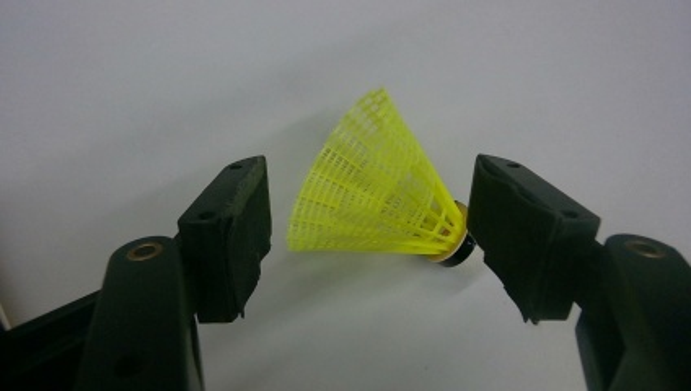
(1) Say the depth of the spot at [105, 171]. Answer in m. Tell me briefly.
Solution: In camera coordinates, the spot at [105, 171] has a depth of 0.147 m.
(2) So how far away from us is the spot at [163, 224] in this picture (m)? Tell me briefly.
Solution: The distance between the lens and the spot at [163, 224] is 0.146 m.
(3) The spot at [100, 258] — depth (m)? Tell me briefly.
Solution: The depth of the spot at [100, 258] is 0.139 m.
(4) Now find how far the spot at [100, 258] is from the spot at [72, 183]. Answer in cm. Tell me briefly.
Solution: Going straight from the spot at [72, 183] to the spot at [100, 258] covers 3.4 cm.
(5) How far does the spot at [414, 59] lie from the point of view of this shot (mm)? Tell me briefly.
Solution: The camera sees the spot at [414, 59] at a depth of 183 mm.
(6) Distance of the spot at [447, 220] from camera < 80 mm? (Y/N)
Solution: N
